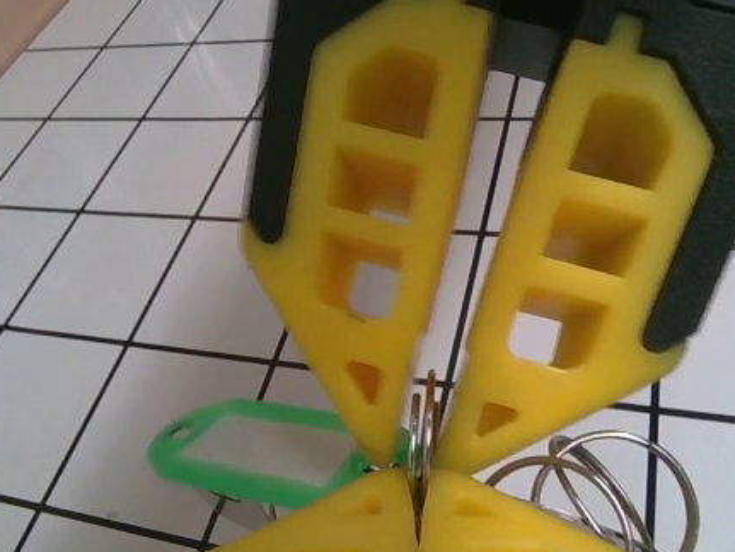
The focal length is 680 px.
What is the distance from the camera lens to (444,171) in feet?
0.268

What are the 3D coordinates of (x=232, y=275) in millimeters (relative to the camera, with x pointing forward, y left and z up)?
(427, 83, 1)

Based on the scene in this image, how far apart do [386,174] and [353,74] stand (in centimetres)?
1.4

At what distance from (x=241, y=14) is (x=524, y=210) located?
0.600 metres

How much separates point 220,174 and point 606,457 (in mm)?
323

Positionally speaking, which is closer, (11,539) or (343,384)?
(343,384)

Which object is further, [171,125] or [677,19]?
[171,125]

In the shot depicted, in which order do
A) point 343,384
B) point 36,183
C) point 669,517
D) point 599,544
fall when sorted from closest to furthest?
point 599,544, point 343,384, point 669,517, point 36,183

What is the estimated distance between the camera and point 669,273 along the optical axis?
79 mm

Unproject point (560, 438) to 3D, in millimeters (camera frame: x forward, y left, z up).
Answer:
(292, -85, -71)

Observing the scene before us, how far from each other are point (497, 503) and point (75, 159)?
539 mm

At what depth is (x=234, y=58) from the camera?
0.575m

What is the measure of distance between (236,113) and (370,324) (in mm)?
470

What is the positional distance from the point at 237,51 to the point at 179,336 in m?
0.286

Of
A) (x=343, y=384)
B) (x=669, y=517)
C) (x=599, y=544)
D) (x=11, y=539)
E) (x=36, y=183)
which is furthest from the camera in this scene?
(x=36, y=183)

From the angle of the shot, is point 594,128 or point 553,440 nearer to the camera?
point 594,128

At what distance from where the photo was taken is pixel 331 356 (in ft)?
0.295

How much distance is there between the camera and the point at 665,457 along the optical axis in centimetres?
28.7

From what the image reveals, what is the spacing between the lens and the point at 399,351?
88 mm

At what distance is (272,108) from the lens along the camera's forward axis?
8.4 cm

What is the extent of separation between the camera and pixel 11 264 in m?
0.489

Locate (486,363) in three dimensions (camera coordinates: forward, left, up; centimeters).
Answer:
(8.6, -1.5, -1.1)

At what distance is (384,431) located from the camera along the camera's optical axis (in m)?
0.091
